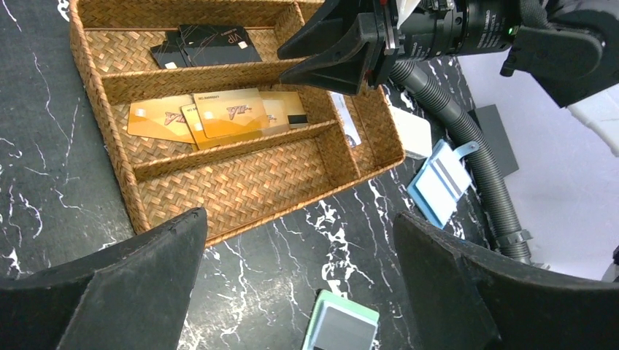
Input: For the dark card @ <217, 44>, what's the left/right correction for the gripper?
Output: left by 4.1 in
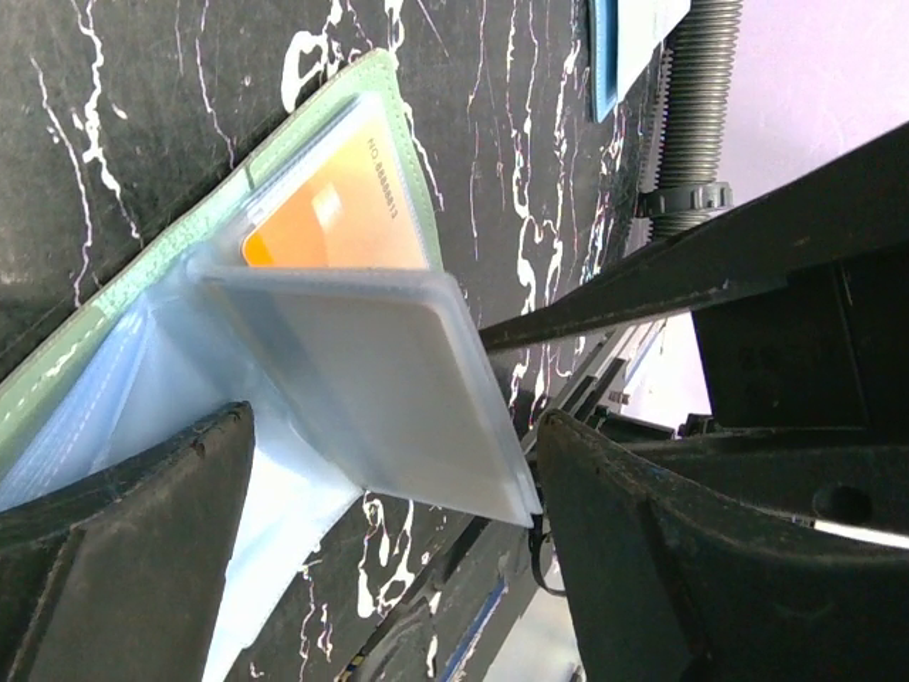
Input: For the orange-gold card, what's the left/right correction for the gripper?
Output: left by 0.5 in
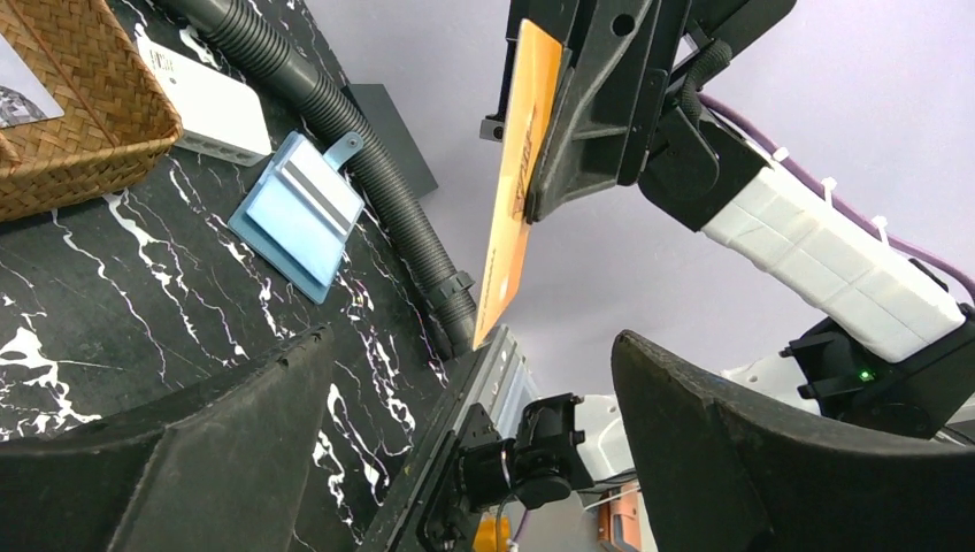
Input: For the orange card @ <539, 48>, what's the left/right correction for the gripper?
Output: right by 0.7 in
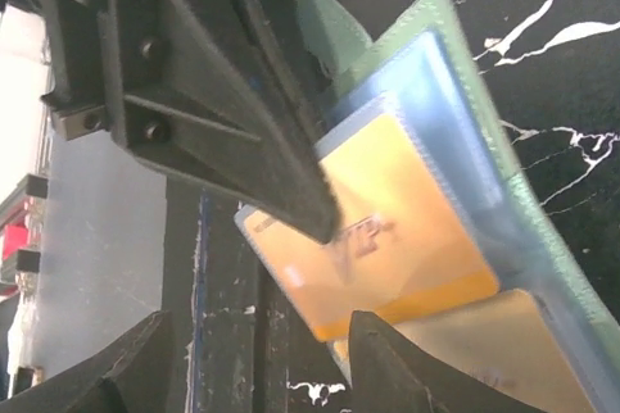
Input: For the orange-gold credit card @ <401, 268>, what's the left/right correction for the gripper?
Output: right by 1.8 in
